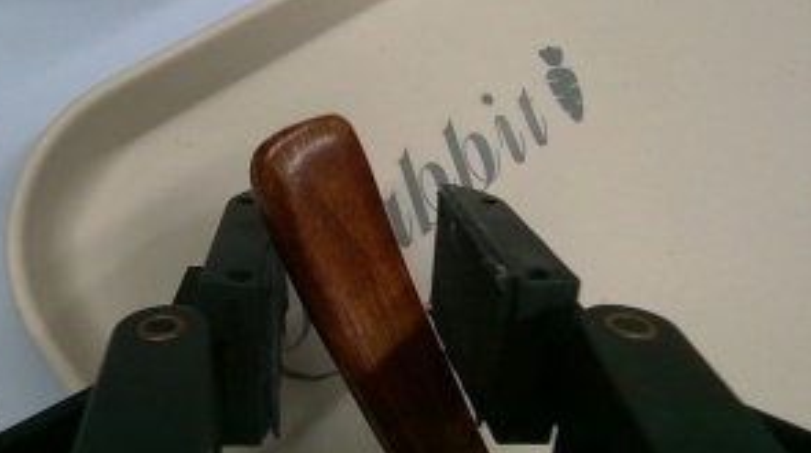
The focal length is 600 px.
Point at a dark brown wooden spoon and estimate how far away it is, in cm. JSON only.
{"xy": [314, 188], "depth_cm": 7.7}
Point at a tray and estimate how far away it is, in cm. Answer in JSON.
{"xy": [699, 174], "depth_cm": 14.4}
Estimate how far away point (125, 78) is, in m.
0.108
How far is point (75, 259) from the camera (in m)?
0.107
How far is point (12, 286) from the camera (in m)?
0.095
